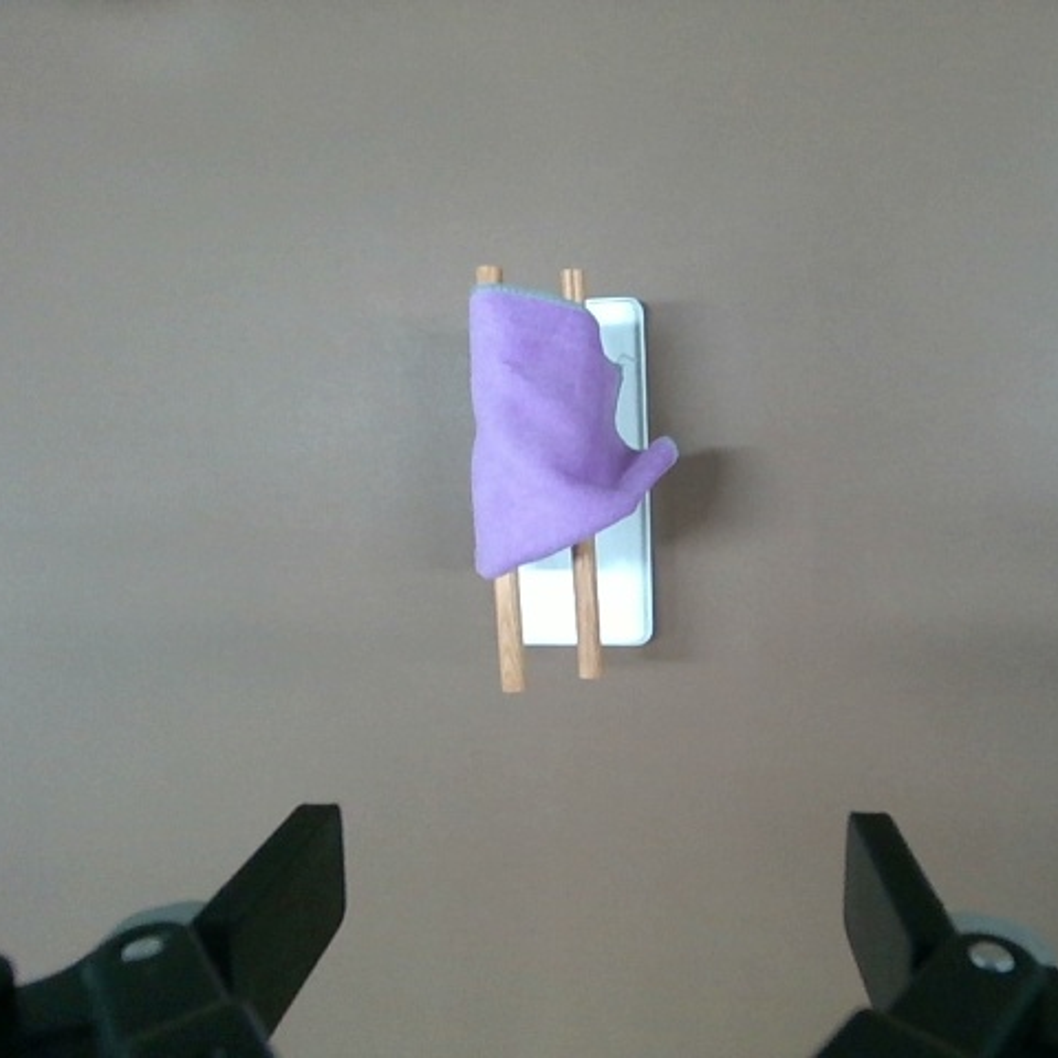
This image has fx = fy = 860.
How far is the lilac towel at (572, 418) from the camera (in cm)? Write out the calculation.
Actual span ≈ 13.8 cm
Edges: (571, 304), (575, 544)
Span in the image = √((575 - 571)² + (544 - 304)²) = 240 px
Depth = focal length × actual span / span in the image = 860 × 13.8 / 240 = 49.5 cm
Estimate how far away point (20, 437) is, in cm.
66.3
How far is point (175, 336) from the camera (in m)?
0.637
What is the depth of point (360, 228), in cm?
61.0
